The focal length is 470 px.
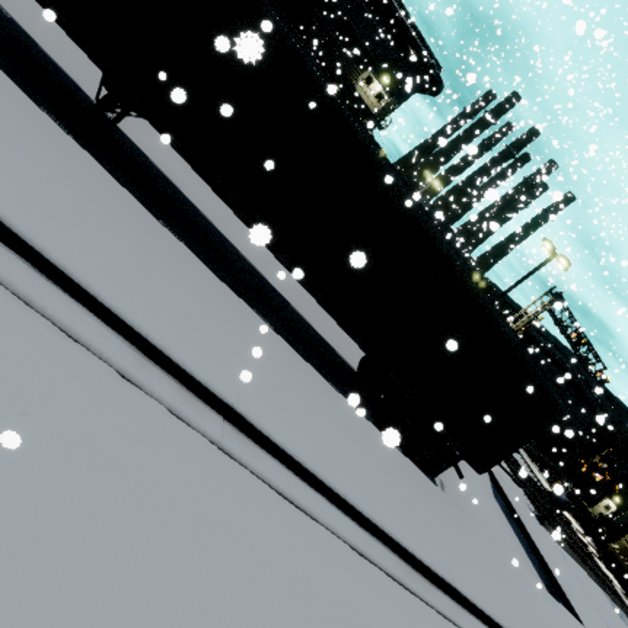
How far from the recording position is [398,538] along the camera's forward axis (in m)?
7.13

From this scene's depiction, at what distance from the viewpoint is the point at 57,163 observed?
5.81 m

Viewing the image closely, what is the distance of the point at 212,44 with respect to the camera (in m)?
7.30

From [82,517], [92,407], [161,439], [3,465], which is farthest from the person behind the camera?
[161,439]

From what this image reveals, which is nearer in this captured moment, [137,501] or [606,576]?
[137,501]

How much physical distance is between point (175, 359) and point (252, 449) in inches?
57.7

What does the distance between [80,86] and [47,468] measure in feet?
30.3

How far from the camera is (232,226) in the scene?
12718mm

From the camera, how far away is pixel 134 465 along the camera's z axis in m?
4.23

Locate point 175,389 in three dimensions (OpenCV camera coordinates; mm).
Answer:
(-1473, 775, 5257)

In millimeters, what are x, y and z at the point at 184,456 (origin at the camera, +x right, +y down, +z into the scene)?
(-1243, 1349, 4815)

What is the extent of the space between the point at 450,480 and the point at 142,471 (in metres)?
12.5

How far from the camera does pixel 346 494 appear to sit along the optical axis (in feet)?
21.6

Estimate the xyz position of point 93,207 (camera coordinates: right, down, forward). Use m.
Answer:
(-2.73, -1.37, 5.89)

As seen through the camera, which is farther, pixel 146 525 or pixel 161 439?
pixel 161 439

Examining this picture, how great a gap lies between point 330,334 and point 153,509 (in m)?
10.1

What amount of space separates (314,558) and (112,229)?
458cm

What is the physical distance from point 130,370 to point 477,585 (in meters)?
7.58

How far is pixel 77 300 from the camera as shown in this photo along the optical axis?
479 cm

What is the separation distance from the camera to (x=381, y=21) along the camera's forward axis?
34081mm

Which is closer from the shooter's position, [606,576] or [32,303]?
[32,303]

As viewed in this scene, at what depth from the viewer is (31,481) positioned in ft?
11.1

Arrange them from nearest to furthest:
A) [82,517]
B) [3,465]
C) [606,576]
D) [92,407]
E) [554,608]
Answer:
[3,465]
[82,517]
[92,407]
[554,608]
[606,576]
